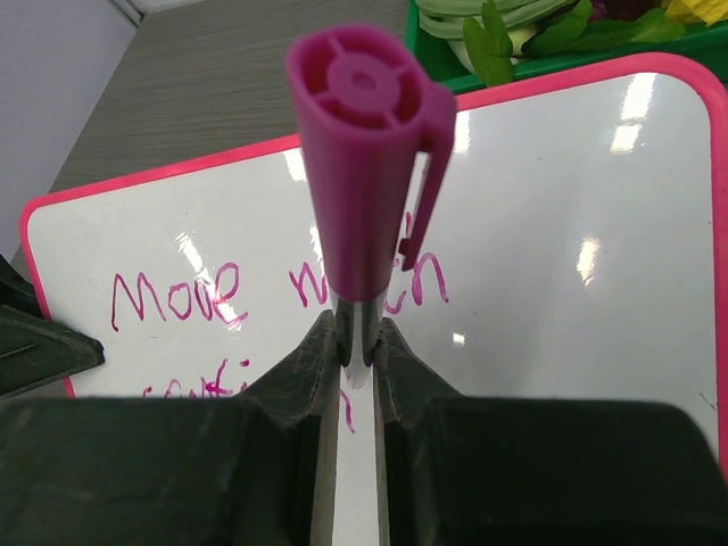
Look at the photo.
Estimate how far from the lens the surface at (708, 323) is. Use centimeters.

Maybe 14.7 cm.

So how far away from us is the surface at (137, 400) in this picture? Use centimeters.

Its depth is about 3.5 cm.

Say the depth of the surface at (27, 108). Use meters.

About 0.637 m from the camera.

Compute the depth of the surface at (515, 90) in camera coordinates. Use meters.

I'd say 0.152 m.

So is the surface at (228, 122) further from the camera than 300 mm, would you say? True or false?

true

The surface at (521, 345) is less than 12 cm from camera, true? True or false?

false

